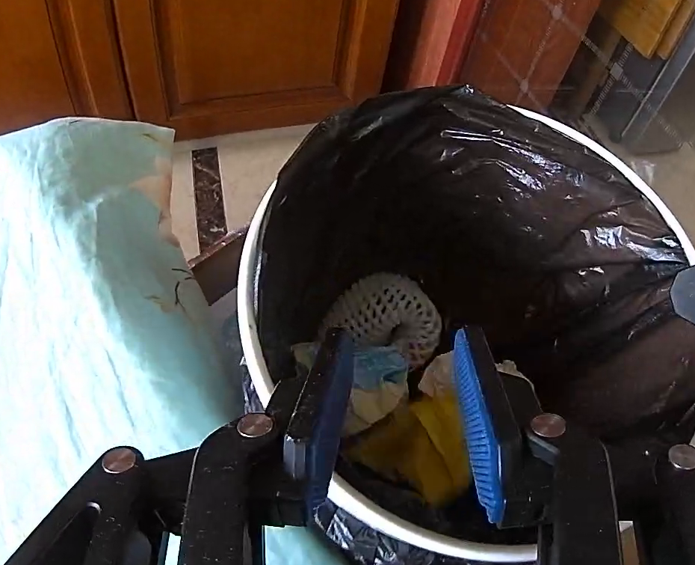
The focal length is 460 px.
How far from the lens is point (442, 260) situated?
279 millimetres

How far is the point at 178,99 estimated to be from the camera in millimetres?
711

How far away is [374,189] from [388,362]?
0.331ft

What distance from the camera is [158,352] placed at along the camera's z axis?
0.170 m

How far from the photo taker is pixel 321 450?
0.082 metres

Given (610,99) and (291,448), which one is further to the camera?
(610,99)

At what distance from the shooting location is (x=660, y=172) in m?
0.344

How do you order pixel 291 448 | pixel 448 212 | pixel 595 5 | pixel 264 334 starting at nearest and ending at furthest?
pixel 291 448
pixel 264 334
pixel 448 212
pixel 595 5

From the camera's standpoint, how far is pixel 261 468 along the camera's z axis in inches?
3.06

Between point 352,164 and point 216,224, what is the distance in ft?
2.084

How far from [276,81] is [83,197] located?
616 millimetres

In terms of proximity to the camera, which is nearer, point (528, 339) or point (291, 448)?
point (291, 448)

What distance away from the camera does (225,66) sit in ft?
2.233

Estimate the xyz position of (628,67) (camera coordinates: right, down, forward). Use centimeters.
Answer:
(26.5, -19.9, 34.4)

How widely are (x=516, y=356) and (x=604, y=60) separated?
1.043 feet

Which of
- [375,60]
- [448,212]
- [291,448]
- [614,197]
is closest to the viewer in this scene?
[291,448]

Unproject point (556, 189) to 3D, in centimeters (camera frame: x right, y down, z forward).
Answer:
(10.5, -4.5, 21.3)

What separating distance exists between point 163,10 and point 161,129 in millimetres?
412

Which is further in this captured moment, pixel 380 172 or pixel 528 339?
pixel 528 339

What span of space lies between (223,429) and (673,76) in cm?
42.3

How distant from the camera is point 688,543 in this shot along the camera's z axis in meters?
0.046

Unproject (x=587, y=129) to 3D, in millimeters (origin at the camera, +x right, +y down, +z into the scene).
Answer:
(253, -158, 423)

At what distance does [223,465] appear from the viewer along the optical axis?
7.3 cm
